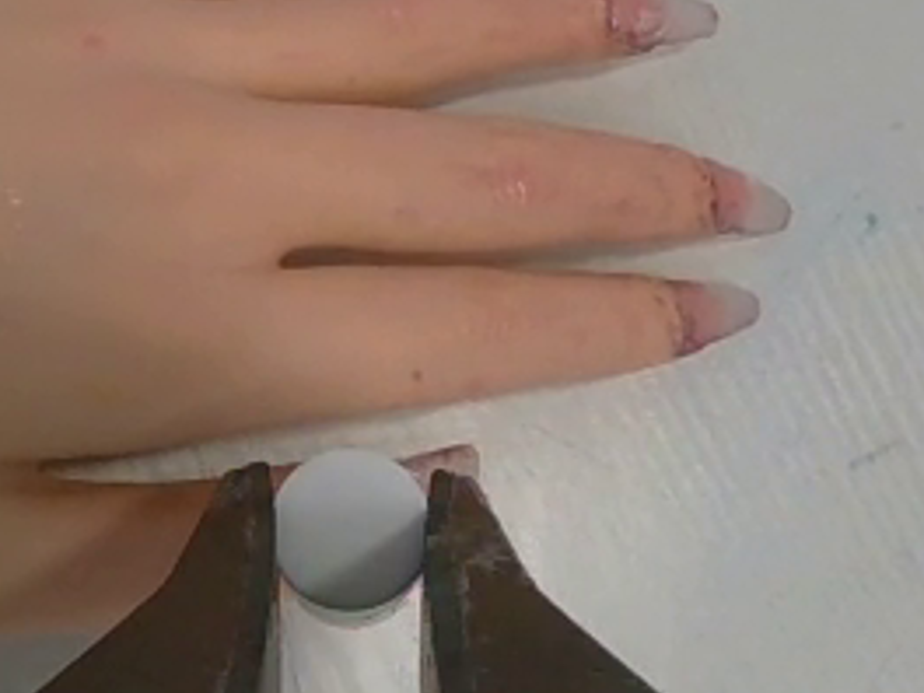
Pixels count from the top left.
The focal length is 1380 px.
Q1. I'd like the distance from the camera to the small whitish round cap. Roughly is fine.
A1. It's 0.13 m away.

